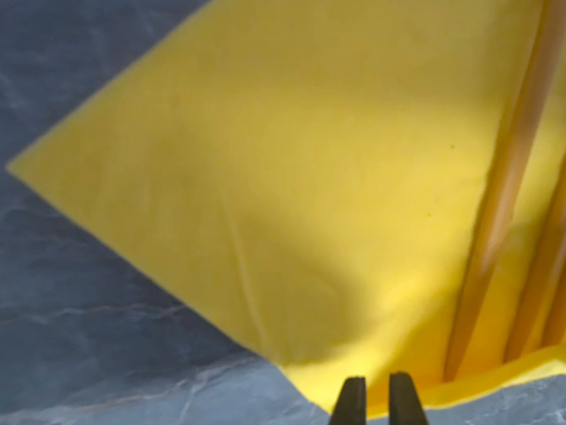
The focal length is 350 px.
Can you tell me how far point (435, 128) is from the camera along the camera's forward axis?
0.282 ft

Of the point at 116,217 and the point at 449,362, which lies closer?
the point at 116,217

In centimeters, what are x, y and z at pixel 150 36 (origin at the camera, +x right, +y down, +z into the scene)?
(-2.5, -3.3, 7.8)

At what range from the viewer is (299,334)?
108 millimetres

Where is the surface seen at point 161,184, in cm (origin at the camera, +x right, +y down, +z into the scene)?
(-2.6, -0.6, 8.8)

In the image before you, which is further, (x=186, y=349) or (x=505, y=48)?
(x=186, y=349)

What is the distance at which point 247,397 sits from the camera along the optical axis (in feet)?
0.380

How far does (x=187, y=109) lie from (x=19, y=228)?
0.136 ft

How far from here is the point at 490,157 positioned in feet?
0.297

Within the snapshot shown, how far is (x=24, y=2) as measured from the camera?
0.245 ft

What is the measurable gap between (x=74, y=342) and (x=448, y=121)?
4.17 inches

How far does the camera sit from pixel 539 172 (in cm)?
9.5

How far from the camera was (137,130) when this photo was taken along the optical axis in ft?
0.274

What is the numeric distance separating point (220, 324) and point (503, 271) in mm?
89

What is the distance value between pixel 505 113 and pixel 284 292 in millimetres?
77

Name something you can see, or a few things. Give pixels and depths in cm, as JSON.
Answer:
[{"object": "napkin", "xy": [296, 131], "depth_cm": 8.4}]

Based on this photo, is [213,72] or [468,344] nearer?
[213,72]

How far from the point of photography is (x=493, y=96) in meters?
0.084
